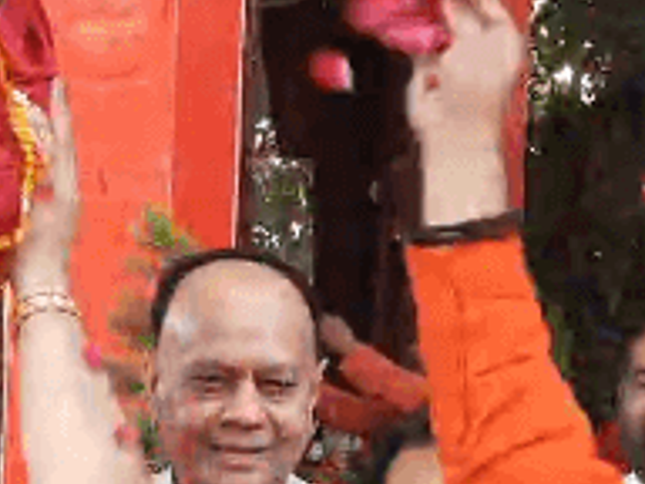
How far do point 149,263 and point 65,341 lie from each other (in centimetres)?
325

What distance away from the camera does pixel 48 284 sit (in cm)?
238

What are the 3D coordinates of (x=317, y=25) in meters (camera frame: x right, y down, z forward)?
(-0.03, -1.11, 10.82)

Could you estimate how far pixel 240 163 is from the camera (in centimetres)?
629

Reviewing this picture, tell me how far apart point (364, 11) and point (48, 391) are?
64cm

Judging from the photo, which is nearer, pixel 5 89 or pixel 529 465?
pixel 529 465

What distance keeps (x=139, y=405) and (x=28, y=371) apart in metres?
2.32

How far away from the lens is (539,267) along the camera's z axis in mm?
10245

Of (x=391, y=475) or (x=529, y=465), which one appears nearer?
(x=529, y=465)

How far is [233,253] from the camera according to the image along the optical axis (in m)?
3.18

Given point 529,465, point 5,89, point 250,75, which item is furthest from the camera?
point 250,75

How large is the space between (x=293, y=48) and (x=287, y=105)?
300mm

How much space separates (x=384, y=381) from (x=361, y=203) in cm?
539

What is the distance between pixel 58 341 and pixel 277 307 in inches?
30.1

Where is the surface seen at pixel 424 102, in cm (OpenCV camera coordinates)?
(9, -13, 193)

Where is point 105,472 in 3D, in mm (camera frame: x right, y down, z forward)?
(-232, 247, 2222)

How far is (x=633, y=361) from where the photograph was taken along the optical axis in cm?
381

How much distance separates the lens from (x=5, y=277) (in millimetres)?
2495

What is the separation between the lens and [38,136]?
2471 millimetres

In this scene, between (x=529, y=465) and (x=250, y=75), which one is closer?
(x=529, y=465)

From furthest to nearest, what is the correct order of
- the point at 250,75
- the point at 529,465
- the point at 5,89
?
the point at 250,75 → the point at 5,89 → the point at 529,465

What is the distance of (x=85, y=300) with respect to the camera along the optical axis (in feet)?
18.1

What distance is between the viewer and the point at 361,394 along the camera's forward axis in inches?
216
